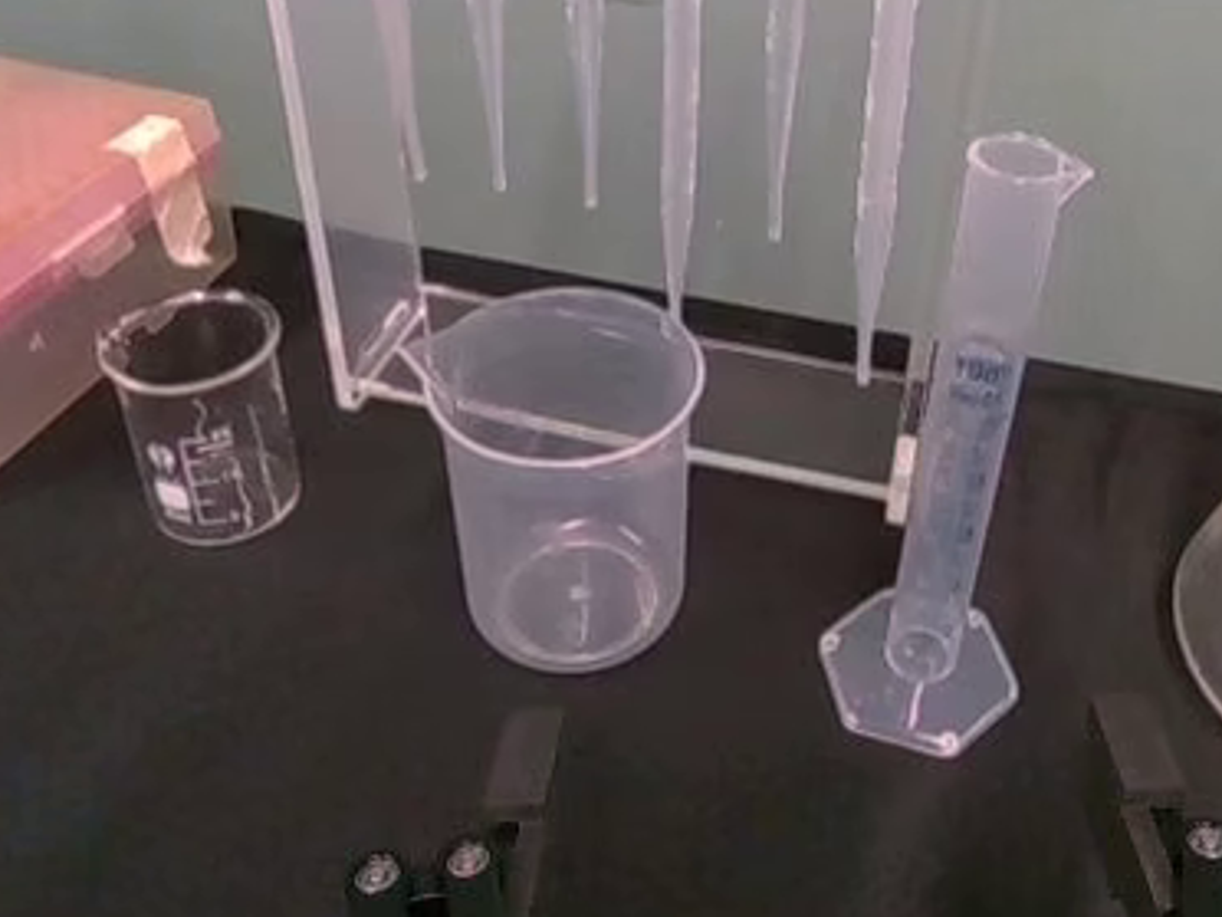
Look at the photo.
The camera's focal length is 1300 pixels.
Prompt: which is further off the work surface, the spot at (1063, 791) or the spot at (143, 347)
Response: The spot at (143, 347)

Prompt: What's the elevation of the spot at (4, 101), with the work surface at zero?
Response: Approximately 5.3 centimetres

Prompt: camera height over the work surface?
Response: Approximately 23.8 centimetres

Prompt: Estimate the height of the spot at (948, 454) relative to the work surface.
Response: Approximately 6.9 centimetres

